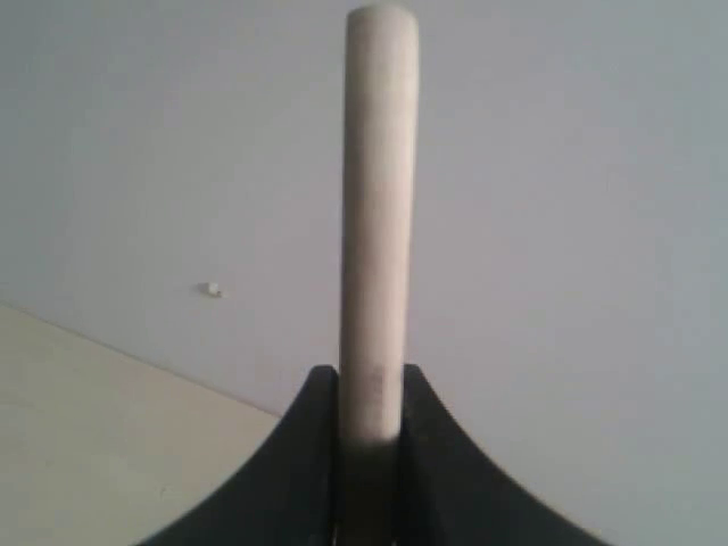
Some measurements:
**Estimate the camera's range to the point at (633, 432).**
47.5 centimeters from the camera.

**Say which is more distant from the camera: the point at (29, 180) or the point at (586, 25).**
I think the point at (29, 180).

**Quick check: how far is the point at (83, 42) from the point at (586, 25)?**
~37.1 centimeters

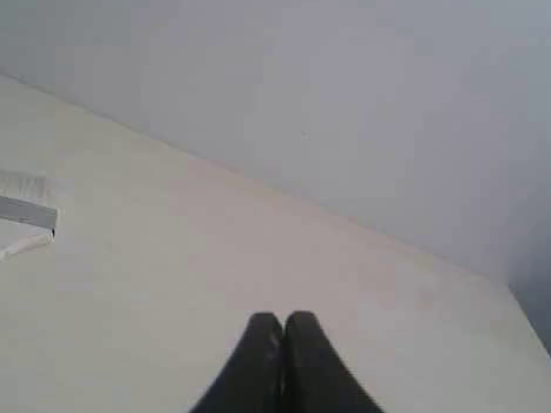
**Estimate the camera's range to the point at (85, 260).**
45.2 centimeters from the camera.

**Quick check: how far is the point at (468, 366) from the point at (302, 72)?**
~34.5 centimeters

